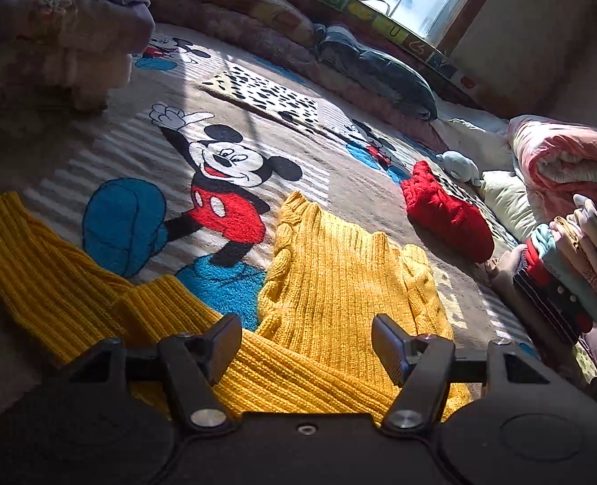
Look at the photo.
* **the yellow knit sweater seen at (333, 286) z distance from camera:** 31.5 centimeters
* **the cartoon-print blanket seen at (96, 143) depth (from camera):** 31.6 centimeters
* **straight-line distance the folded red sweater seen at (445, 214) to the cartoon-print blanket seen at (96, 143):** 53.9 centimeters
